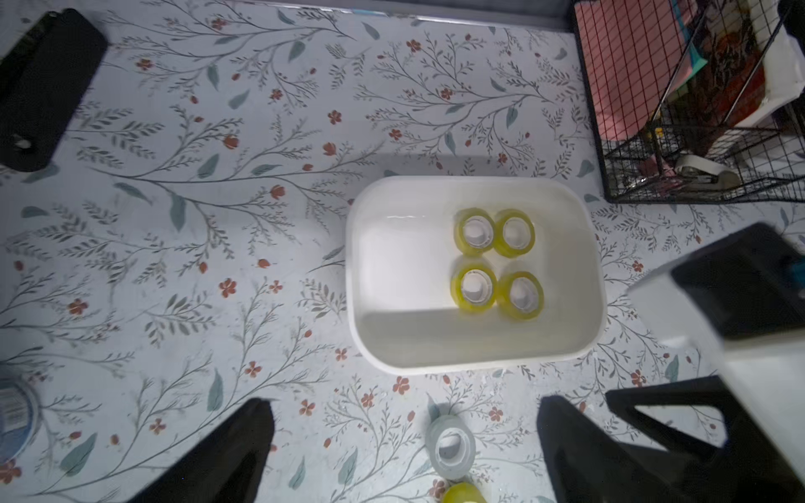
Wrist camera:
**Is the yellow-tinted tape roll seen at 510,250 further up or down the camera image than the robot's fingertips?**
In the camera image, the yellow-tinted tape roll seen at 510,250 appears further up.

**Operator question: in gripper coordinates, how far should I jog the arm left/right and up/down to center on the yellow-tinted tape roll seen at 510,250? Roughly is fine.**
In the gripper's frame, pointing the fingers straight at the yellow-tinted tape roll seen at 510,250 calls for a shift of 5 inches right and 2 inches down.

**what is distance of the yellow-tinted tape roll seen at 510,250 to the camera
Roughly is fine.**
The distance between the camera and the yellow-tinted tape roll seen at 510,250 comes out to 13 inches.

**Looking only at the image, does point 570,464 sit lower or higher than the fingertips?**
In the image, point 570,464 appears lower than the fingertips.

